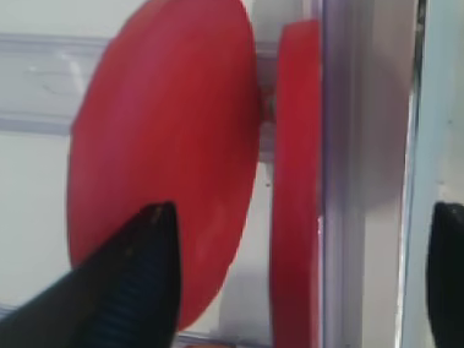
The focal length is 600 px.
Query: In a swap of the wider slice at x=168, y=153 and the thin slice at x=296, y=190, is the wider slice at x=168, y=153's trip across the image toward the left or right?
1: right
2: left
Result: 1: right
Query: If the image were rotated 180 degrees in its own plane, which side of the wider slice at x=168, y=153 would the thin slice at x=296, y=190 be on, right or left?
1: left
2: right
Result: 1: left
